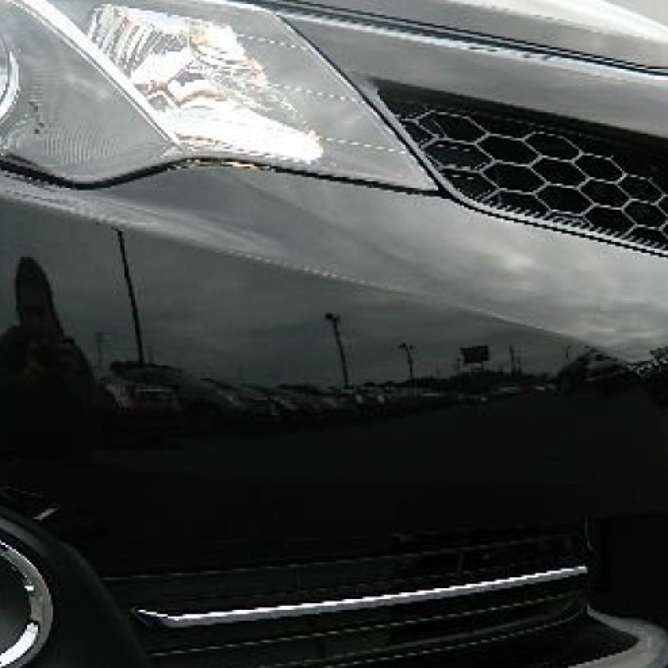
* **the lower air intake grille at pixel (x=357, y=636) camera depth:** 1.18 metres
